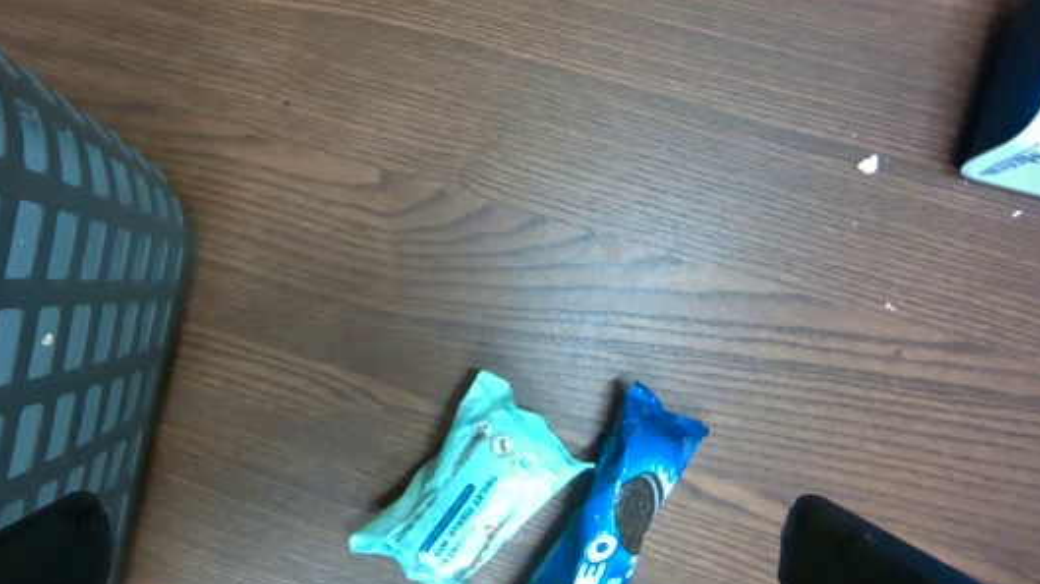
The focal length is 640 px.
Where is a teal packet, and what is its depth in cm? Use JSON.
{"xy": [502, 467], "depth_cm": 35.7}
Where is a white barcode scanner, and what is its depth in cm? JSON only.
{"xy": [1013, 138], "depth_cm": 32.4}
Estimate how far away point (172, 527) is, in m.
0.399
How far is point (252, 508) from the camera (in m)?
0.397
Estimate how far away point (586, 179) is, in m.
0.386
